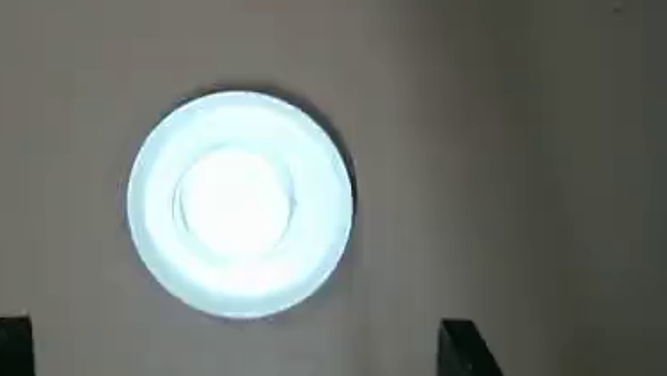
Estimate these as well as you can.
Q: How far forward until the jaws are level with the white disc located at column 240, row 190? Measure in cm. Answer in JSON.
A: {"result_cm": 41.7}
